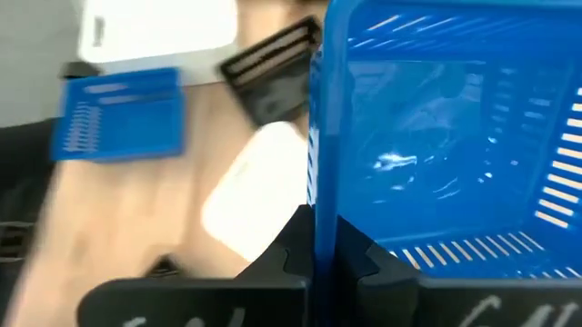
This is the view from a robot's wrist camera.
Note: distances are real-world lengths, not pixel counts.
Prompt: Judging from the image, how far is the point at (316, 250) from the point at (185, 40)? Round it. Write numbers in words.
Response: Sixteen inches

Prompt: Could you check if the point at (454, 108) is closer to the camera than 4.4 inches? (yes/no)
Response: No

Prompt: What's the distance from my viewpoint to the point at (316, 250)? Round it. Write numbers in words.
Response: Three inches

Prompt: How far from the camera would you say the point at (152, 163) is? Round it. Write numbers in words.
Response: Sixteen inches

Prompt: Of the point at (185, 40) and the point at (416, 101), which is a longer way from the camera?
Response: The point at (185, 40)

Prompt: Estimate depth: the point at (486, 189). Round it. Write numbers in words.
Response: Eight inches

